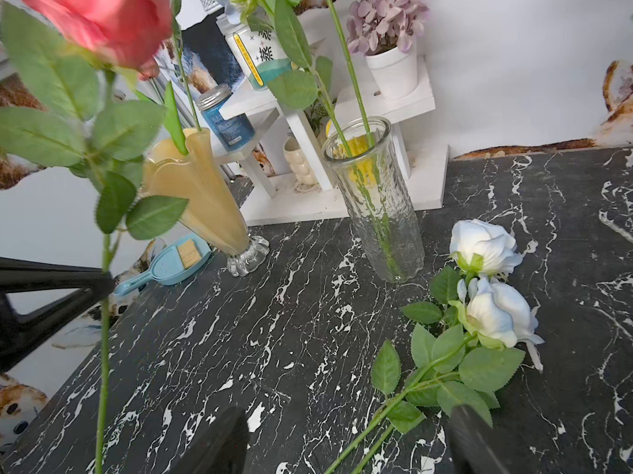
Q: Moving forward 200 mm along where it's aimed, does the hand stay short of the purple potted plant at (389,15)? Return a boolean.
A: true
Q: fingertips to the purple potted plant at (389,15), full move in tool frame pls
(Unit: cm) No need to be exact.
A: 4 cm right; 16 cm up; 35 cm forward
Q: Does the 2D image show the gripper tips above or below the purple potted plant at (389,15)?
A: below
